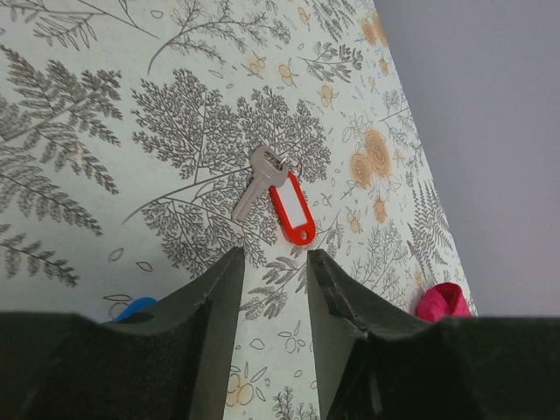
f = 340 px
Work out which of the surface at column 466, row 250 and the surface at column 101, row 45 is closer to the camera. Pretty sure it's the surface at column 101, row 45.
What distance is there between the surface at column 94, row 124 and the surface at column 248, row 336 (centimeters)? That's roughly 12 centimeters.
What's the depth to the surface at column 94, row 124 (centimeters)? About 13 centimeters.
What's the z-distance of the surface at column 212, row 245 from the camera (centimeters)? I'd estimate 16 centimeters.
From this vantage point, how far off is the surface at column 451, row 234 (centimeters)? About 41 centimeters.
What depth would a depth sensor at the camera report for the surface at column 248, row 336 (centimeters)? The depth is 17 centimeters.
